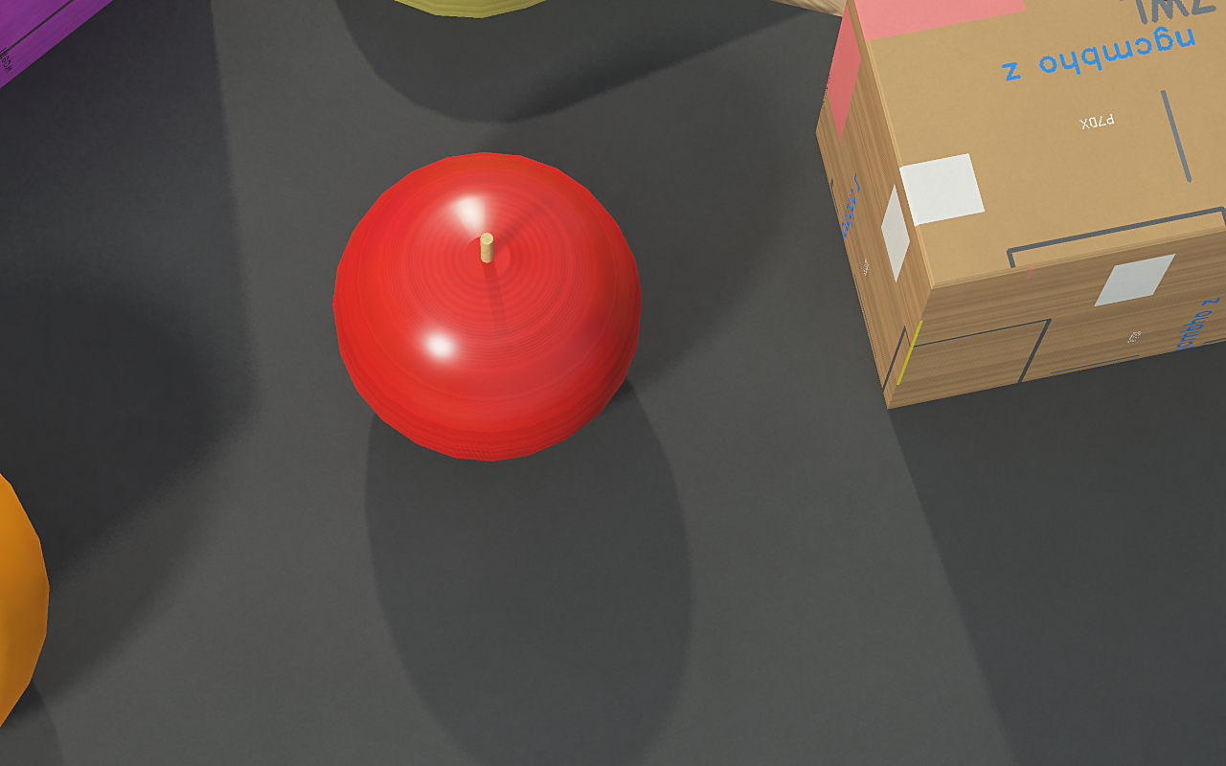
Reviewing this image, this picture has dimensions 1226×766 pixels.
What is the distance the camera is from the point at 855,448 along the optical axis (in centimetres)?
69.2

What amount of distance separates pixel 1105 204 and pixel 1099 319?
44mm

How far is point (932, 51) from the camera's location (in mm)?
637

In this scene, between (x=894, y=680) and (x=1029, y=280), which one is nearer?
(x=1029, y=280)

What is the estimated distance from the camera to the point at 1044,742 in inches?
26.47

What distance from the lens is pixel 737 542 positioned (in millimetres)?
684

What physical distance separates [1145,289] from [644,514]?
0.385ft

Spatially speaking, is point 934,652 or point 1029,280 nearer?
point 1029,280

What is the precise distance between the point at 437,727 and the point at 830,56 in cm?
17.7

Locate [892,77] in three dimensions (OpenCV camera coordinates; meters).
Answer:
(0.056, -0.061, 0.635)

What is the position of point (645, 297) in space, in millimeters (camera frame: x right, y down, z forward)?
(7, -19, 701)

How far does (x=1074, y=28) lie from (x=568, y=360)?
4.78 inches

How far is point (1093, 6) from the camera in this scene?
64.1 centimetres

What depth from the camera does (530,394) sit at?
643 millimetres

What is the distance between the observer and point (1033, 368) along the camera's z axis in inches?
27.10

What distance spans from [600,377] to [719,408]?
50mm

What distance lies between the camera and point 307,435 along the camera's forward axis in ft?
2.259

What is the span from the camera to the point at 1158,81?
2.088 ft

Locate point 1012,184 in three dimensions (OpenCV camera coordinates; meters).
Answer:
(0.079, -0.039, 0.629)

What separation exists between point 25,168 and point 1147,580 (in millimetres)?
262
